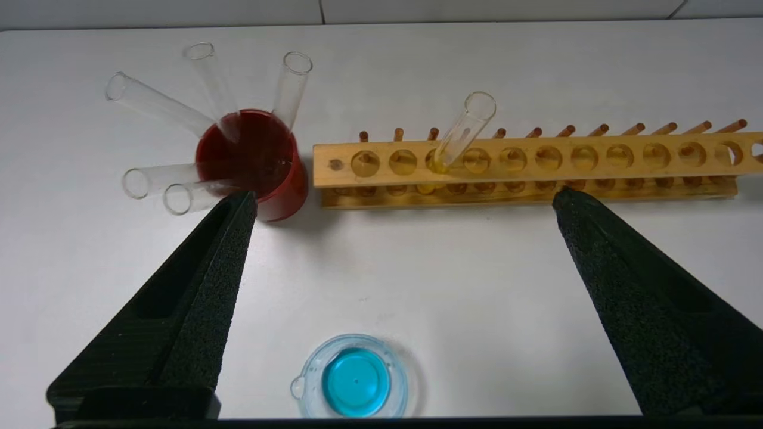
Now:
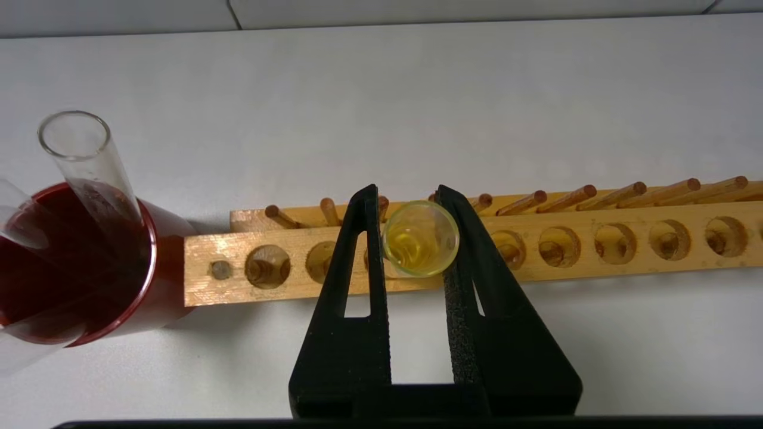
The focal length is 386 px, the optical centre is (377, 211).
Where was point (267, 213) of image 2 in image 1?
[360, 136]
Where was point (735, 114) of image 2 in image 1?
[689, 92]
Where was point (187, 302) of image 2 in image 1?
[315, 184]
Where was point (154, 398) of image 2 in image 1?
[267, 272]
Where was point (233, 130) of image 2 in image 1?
[320, 94]
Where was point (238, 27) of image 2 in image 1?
[323, 22]
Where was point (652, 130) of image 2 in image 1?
[625, 102]
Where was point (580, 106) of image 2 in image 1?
[572, 84]
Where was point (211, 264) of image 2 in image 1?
[329, 161]
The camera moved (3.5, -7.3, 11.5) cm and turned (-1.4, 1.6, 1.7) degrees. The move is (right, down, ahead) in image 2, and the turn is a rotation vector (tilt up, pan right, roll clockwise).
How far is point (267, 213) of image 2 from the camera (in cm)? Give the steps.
Same point in image 1: (360, 136)
Lens distortion: small
Without the rotation = (360, 136) rotated by (1.4, -1.6, -1.7) degrees = (347, 127)
Disparity in y = 127 - 213 = -86 px
Pixels from centre = 127 - 211 = -84 px
Depth = (focal length * move down - pixels from centre * move ahead) / disparity = (386 * (-7.3) - (-84) * 11.5) / (-86) = (-2817.8 - (-966)) / (-86) = -1851.8 / (-86) = 21.5 cm
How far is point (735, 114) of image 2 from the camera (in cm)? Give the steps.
Same point in image 1: (689, 92)
Lens distortion: small
Without the rotation = (689, 92) rotated by (1.4, -1.6, -1.7) degrees = (670, 75)
Disparity in x = 670 - 735 = -65 px
Pixels from centre = 670 - 377 = 293 px
Depth = (focal length * move right - pixels from centre * move ahead) / disparity = (386 * 3.5 - 293 * 11.5) / (-65) = (1351 - 3369.5) / (-65) = -2018.5 / (-65) = 31.1 cm
